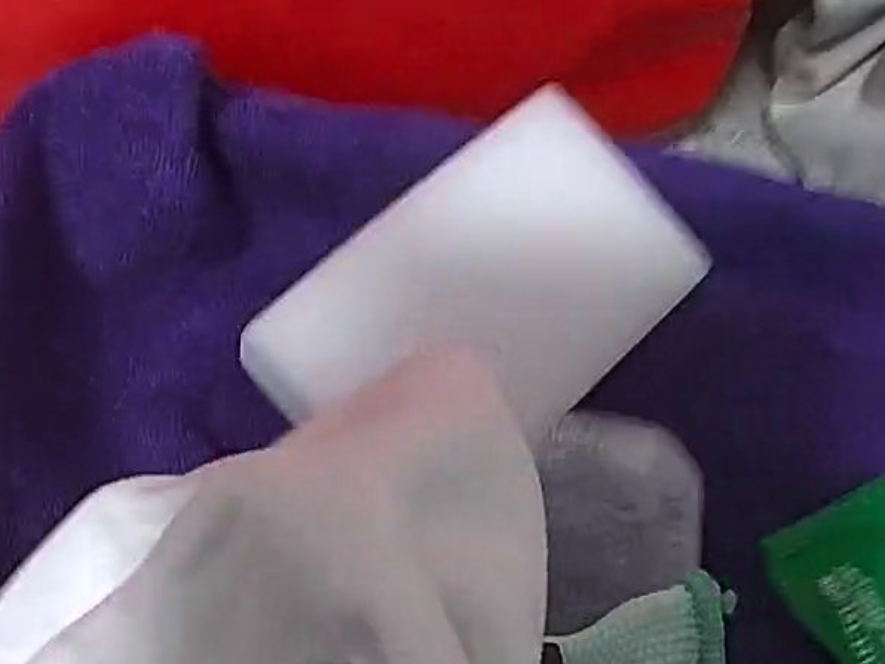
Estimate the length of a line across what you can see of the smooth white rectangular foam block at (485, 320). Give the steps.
Physical size ≈ 4.8 cm
Endpoints: (387, 207), (563, 410)
Size in the image = √((563 − 387)² + (410 − 207)²) = 269 px
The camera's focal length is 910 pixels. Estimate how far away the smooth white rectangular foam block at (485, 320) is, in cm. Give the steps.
Distance from the camera = focal length × physical size ÷ size in the image = 910 × 4.8 ÷ 269 = 16.2 cm
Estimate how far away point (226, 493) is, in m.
0.098
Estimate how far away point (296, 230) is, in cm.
19.6
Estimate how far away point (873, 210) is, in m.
0.228
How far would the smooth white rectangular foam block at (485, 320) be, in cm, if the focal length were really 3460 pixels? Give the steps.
Distance from the camera = focal length × physical size ÷ size in the image = 3460 × 4.8 ÷ 269 = 61.7 cm
